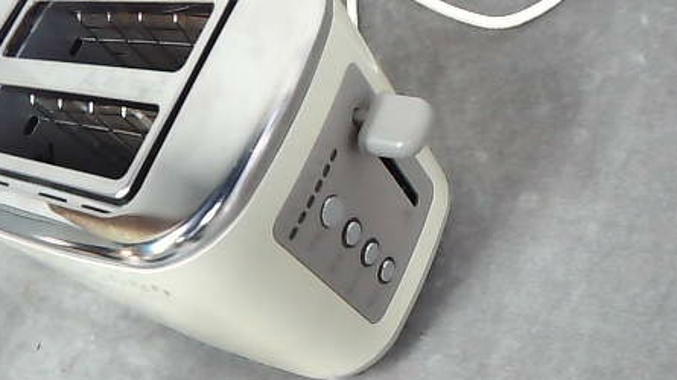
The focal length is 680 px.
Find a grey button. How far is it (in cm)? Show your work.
Position in the image: (394, 123)
Edge pixels: (362, 121), (428, 132)
Size in the image = √((428 - 362)² + (132 - 121)²) = 67 px
Actual size ≈ 2.9 cm
Depth = focal length · actual size / size in the image = 680 · 2.9 / 67 = 29.4 cm
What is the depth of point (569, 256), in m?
0.370
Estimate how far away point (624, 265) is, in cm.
35.6
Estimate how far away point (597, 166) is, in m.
0.384
